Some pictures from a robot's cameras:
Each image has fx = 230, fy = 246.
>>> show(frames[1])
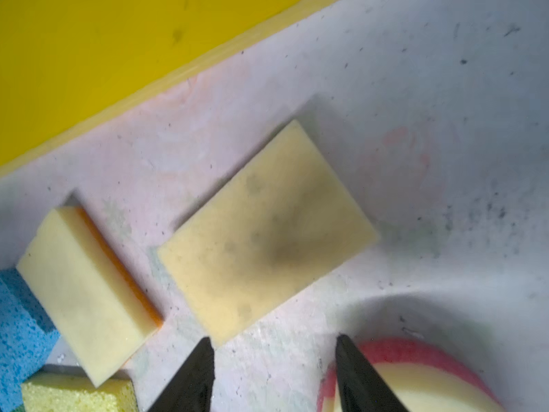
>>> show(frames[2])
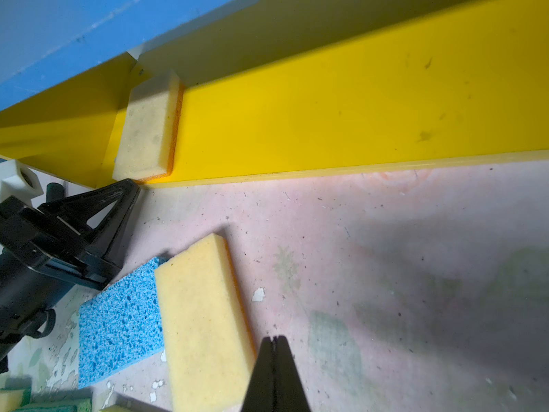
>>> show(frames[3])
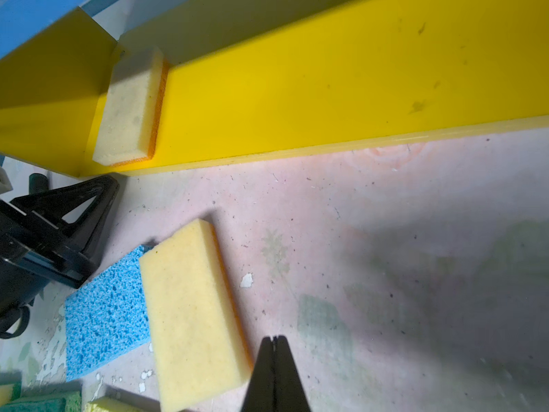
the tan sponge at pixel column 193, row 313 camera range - 0.17 m.
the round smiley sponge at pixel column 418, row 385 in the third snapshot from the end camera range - 0.10 m.
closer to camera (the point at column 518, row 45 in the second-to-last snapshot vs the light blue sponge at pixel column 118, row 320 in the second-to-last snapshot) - The point at column 518, row 45 in the second-to-last snapshot.
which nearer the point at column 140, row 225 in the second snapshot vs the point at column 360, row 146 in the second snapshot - The point at column 360, row 146 in the second snapshot.
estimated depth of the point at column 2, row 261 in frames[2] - 0.17 m.
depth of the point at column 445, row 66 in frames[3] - 0.15 m.
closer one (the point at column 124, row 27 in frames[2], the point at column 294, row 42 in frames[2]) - The point at column 124, row 27 in frames[2].
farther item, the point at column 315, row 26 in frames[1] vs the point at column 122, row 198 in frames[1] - The point at column 122, row 198 in frames[1].
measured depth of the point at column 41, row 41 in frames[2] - 0.12 m.
